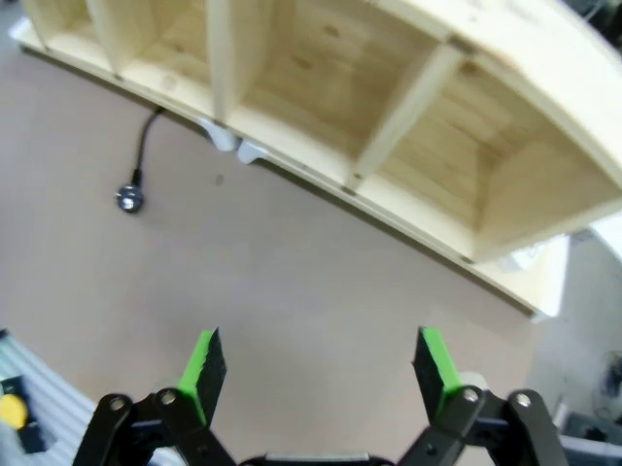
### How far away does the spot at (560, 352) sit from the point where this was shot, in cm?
about 156.1 cm

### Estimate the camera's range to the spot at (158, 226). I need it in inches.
about 17.5 in

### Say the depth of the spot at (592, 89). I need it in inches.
about 8.2 in

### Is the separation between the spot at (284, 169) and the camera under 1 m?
yes

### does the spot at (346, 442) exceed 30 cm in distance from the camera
yes

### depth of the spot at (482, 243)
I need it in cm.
about 43.6 cm

